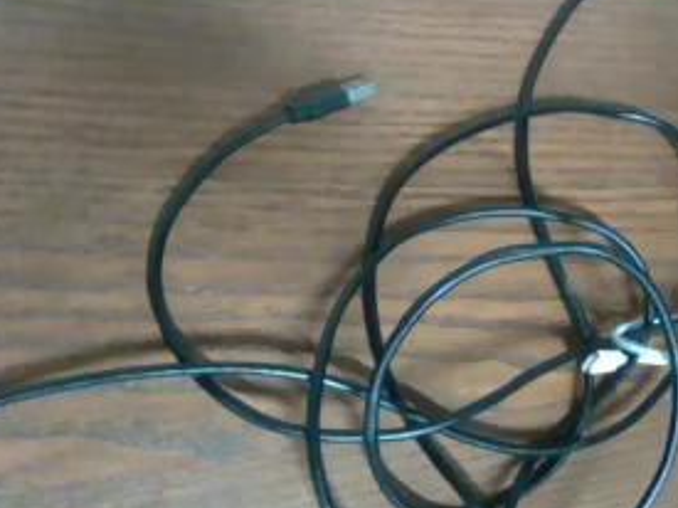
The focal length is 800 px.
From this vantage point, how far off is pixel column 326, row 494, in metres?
0.287 metres
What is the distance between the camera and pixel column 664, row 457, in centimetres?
31.2 centimetres
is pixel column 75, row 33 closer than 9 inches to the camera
Nope
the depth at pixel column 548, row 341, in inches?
12.9 inches
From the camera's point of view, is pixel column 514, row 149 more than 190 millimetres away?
Yep
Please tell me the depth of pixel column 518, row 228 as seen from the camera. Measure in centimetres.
33.6 centimetres
